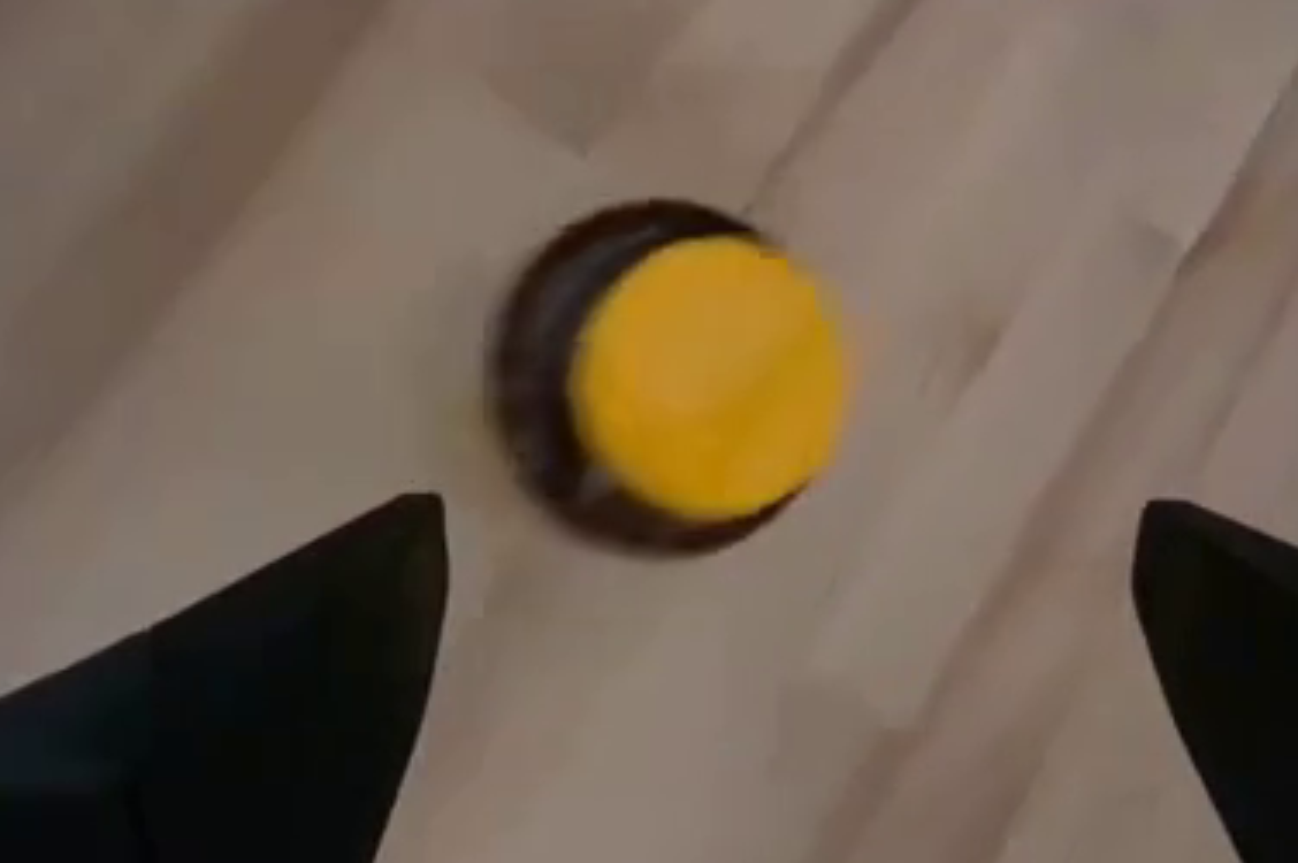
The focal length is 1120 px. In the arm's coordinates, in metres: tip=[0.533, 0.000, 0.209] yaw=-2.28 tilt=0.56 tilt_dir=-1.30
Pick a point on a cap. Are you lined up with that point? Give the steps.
Cap: at (699, 381)
Where the gripper would land: (592, 527)
Error right in the image ~ 0.012 m
Error up in the image ~ 0.025 m
Image right, in the arm's axes = (cos(yaw), sin(yaw)) = (cos(-2.28), sin(-2.28)) = (-0.651, -0.759)
Image up, in the arm's axes = (-sin(yaw), cos(yaw)) = (0.759, -0.651)
Move = error right * image right + error up * image up = 0.012 * (-0.651, -0.759) + 0.025 * (0.759, -0.651) = (0.011, -0.025) m
Goal = tip + move = (0.533, 0.000) + (0.011, -0.025) = (0.544, -0.025) m
Distance to move = sqrt(0.011**2 + (-0.025)**2) = 0.027 m
Lined up (within 0.02 m)? 0.027 >= 0.02, so no
